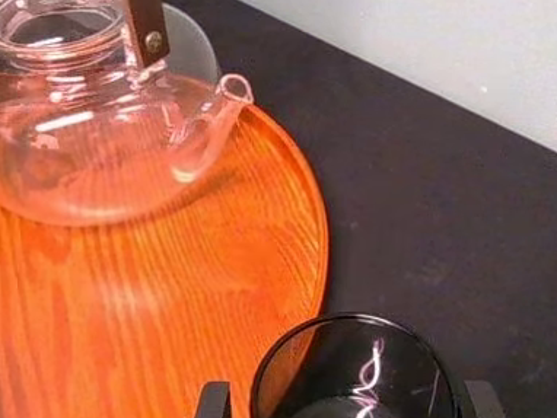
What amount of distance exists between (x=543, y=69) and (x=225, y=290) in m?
0.228

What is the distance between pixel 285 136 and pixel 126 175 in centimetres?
10.1

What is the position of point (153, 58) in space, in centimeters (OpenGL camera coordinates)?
(-5.5, 6.7, -26.5)

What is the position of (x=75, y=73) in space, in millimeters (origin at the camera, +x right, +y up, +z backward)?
(-92, 61, -270)

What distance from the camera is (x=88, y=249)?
30.4 centimetres

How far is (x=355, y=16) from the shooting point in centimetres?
42.6

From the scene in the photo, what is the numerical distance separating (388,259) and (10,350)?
7.17 inches

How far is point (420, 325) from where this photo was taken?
0.864 feet

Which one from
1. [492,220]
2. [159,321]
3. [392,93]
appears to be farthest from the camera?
[392,93]

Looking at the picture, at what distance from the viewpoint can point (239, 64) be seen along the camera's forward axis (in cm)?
43.7

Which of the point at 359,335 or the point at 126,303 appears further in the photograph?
the point at 126,303

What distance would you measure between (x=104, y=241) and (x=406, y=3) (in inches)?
9.75

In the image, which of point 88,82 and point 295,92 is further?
point 295,92

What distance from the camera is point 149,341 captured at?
26.2 centimetres

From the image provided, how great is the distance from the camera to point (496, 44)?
348 mm

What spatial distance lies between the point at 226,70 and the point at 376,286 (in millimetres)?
223

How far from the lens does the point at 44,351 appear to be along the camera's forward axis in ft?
0.857

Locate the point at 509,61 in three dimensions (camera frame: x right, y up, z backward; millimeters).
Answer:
(144, 92, -348)

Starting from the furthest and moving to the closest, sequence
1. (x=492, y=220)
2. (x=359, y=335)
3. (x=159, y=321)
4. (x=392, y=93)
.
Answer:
(x=392, y=93) > (x=492, y=220) > (x=159, y=321) > (x=359, y=335)

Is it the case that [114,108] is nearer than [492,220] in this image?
Yes

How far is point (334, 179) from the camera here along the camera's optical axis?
34.0 centimetres

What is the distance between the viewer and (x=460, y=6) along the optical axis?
13.96 inches

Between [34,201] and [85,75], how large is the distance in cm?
6.9
